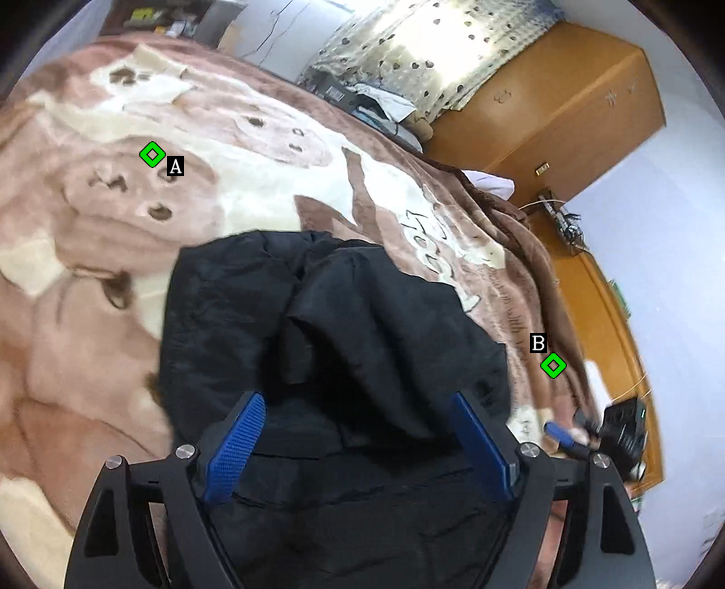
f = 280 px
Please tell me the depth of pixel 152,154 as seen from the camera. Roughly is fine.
0.26 m.

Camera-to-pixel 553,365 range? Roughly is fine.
0.67 m.

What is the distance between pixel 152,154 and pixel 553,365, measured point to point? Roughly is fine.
1.02 m.

